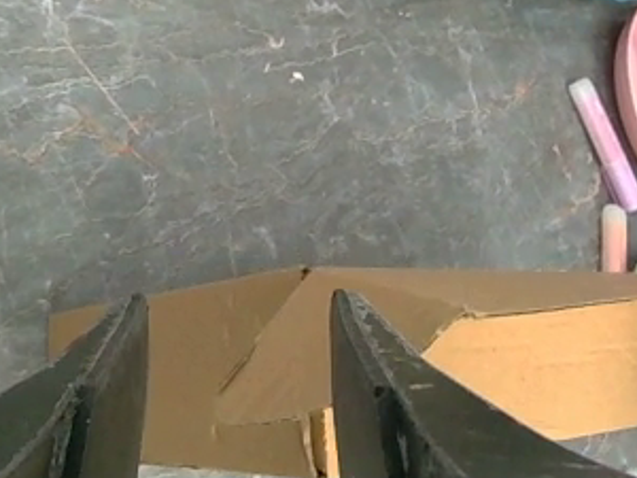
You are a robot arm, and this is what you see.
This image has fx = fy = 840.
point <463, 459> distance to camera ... 3.1 inches.
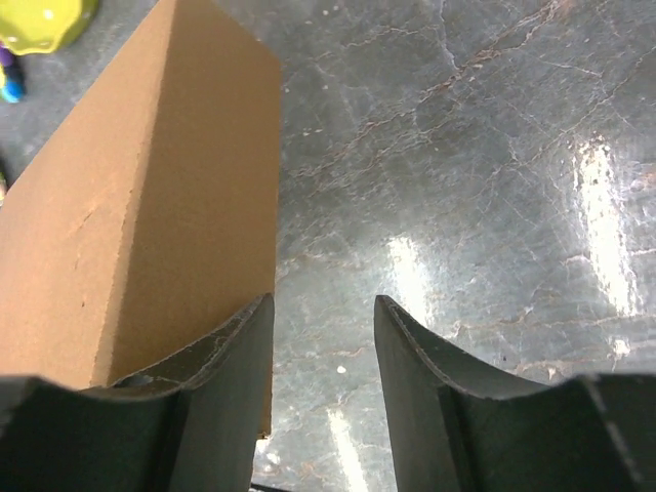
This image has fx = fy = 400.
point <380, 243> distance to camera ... 11.3 inches.
